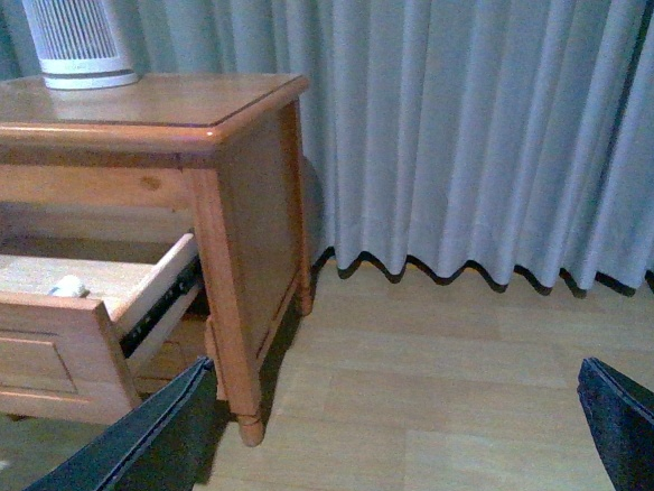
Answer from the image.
The separation between the fingertips and the drawer at 73,352 measures 35.7 cm.
